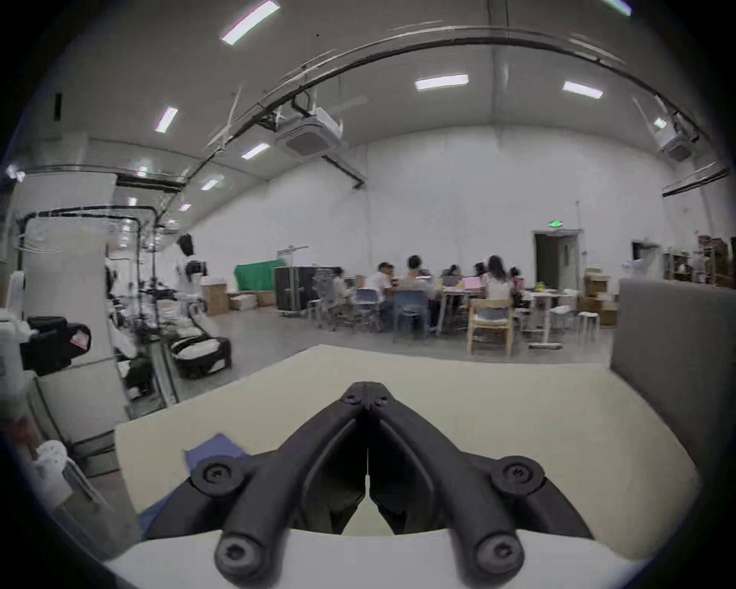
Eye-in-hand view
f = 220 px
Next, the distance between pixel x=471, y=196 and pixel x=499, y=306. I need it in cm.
about 418.7 cm
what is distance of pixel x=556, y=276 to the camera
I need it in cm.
about 490.6 cm
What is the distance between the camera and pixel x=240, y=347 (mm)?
about 2981 mm
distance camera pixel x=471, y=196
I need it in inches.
about 202.6 in
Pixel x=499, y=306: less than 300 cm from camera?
yes
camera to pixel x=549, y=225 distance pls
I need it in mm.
about 4299 mm
